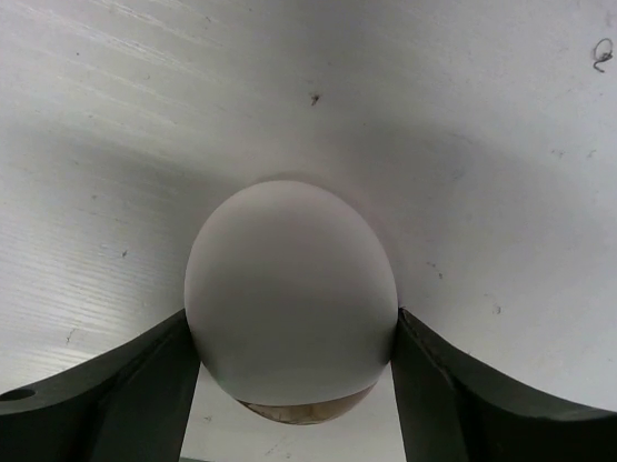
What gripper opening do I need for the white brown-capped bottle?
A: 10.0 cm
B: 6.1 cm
B: 6.1 cm

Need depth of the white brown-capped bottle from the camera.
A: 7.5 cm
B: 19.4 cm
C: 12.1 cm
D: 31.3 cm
C: 12.1 cm

